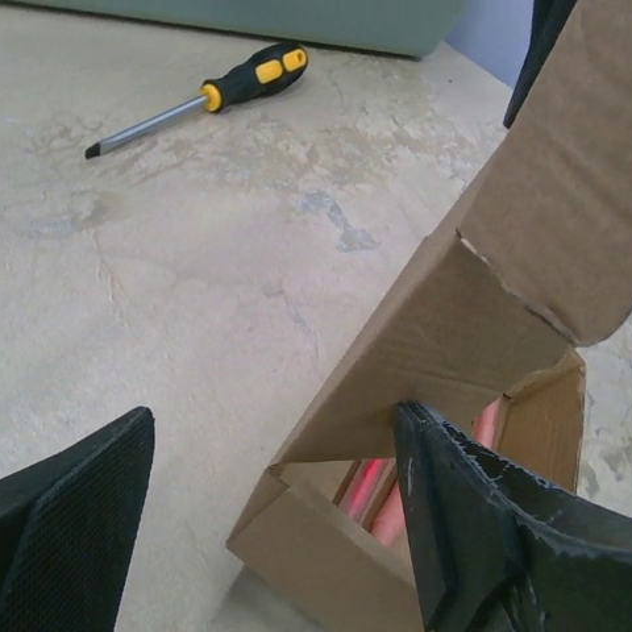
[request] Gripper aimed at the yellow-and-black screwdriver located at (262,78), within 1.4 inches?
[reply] no
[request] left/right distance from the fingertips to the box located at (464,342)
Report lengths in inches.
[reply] right 1.7 inches
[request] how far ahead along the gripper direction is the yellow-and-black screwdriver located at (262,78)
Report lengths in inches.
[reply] 12.1 inches
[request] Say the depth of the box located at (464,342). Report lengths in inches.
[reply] 5.0 inches
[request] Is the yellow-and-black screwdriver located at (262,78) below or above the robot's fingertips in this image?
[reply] above
